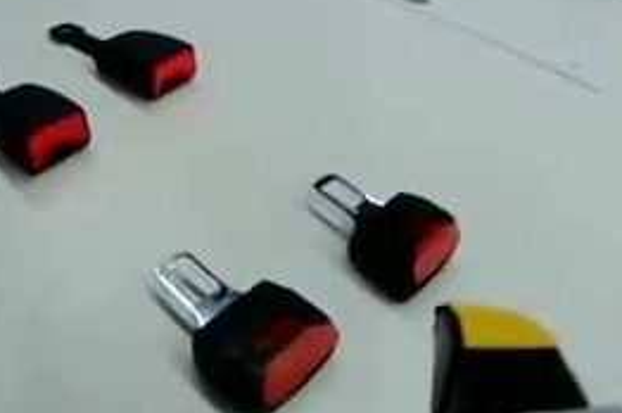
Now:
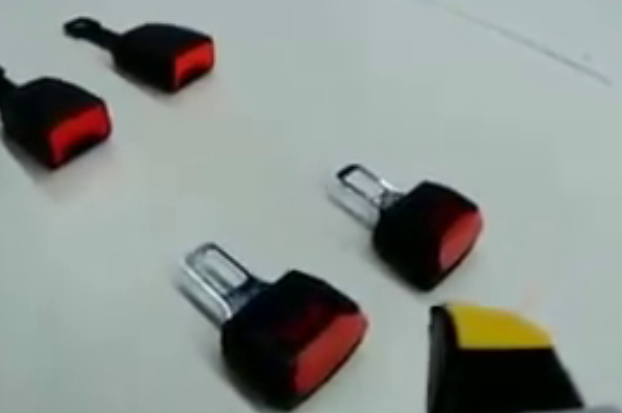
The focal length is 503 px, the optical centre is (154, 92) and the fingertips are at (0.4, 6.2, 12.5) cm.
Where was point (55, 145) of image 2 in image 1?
[35, 152]
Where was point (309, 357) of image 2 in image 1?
[279, 367]
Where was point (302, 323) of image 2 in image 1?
[272, 334]
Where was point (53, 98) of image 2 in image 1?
[34, 104]
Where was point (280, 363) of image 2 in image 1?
[250, 373]
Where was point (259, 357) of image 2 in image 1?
[230, 366]
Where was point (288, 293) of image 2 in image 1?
[259, 303]
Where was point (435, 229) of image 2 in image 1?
[411, 240]
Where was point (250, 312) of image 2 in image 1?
[222, 321]
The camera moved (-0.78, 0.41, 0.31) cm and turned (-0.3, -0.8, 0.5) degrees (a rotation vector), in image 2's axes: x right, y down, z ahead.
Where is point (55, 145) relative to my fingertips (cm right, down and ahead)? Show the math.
In image 1: (35, 152)
Lens distortion: too large to triangulate
Depth by eye ≈ 29.2 cm
Right of the camera = (x - centre x) · depth / focal length = (55 - 154) · 29.2 / 503 = -5.7 cm
Down from the camera = (y - centre y) · depth / focal length = (145 - 92) · 29.2 / 503 = 3.1 cm
Offset = (right, down, depth) - fingertips = (-5.7, 3.1, 29.2) - (0.4, 6.2, 12.5) = (-6.1, -3.1, 16.7) cm
Between the fingers? no
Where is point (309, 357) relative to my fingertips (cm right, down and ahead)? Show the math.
In image 1: (279, 367)
Lens distortion: too large to triangulate
Depth by eye ≈ 16.6 cm
Right of the camera ≈ 5.9 cm
Down from the camera ≈ 10.1 cm
Offset = (right, down, depth) - fingertips = (5.9, 10.1, 16.6) - (0.4, 6.2, 12.5) = (5.5, 3.9, 4.1) cm
Between the fingers? no
